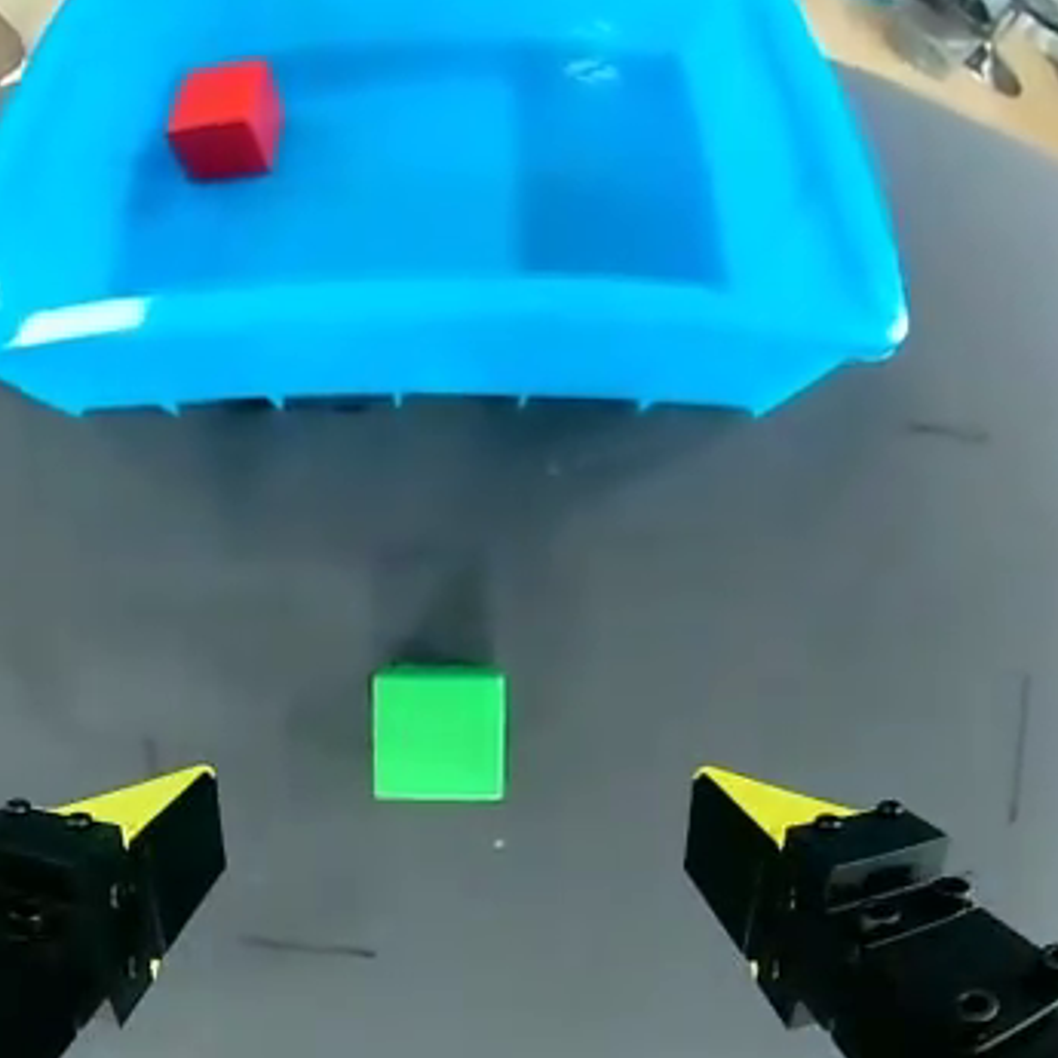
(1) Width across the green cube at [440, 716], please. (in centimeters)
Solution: Around 2.9 centimetres
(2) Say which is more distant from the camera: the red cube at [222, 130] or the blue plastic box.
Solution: The blue plastic box
